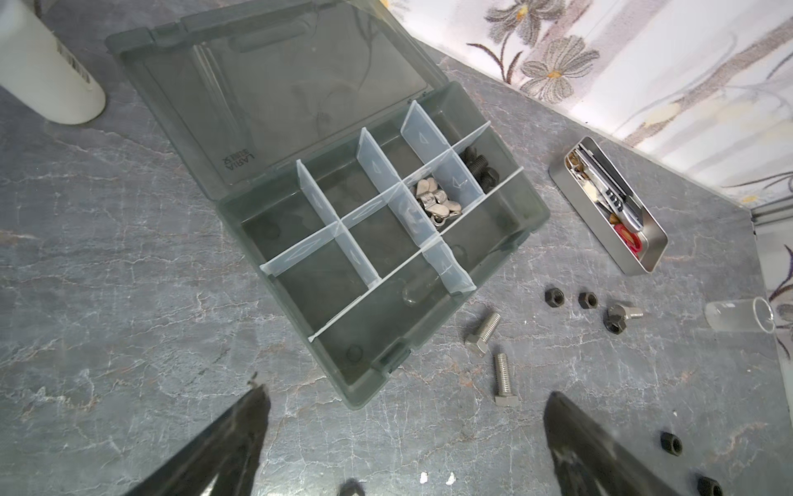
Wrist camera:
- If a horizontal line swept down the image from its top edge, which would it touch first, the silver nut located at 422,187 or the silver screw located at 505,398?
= the silver nut
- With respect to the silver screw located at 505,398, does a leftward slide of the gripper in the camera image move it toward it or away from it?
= away from it
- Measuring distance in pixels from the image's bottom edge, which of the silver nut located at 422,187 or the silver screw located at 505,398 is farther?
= the silver nut
